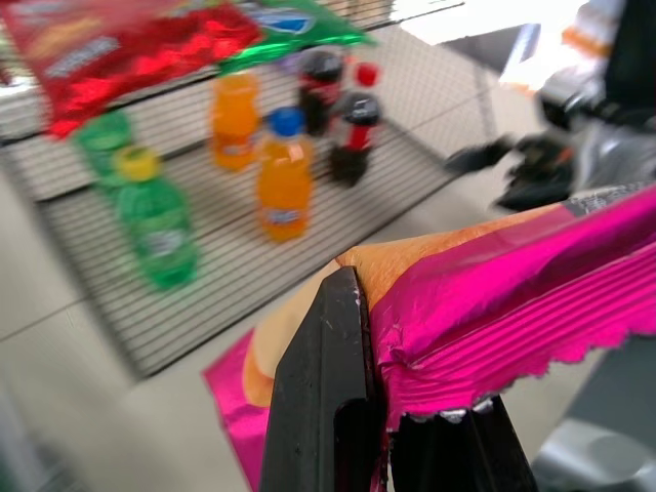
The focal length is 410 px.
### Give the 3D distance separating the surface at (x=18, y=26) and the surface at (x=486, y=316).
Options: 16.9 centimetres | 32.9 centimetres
32.9 centimetres

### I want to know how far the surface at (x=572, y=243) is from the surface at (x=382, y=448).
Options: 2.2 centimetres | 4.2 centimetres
4.2 centimetres

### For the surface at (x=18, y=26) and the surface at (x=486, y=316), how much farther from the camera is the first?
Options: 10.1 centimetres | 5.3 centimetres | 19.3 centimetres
19.3 centimetres

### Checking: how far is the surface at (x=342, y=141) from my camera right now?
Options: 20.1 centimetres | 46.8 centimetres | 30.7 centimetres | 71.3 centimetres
46.8 centimetres

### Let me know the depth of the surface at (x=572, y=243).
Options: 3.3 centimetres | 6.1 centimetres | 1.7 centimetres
6.1 centimetres

